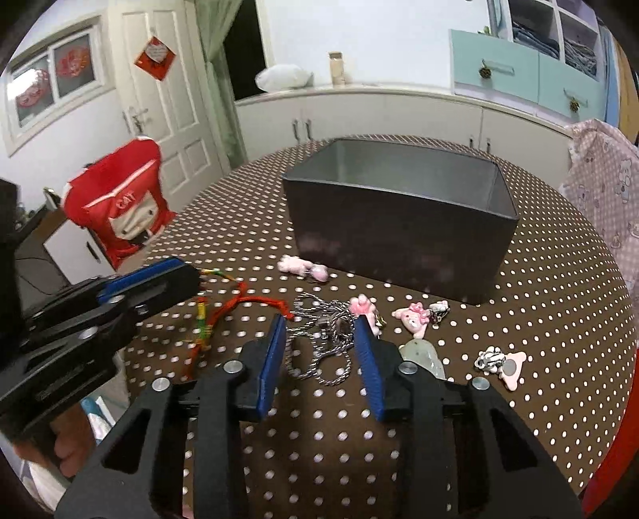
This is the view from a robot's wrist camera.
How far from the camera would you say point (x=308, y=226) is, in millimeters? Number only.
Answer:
164
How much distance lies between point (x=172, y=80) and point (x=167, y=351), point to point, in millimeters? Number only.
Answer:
2139
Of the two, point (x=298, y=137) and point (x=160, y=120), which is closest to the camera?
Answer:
point (x=298, y=137)
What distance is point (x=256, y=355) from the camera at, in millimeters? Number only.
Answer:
84
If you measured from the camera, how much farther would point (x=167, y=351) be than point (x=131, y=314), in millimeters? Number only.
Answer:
53
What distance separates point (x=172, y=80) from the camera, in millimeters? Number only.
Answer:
1289
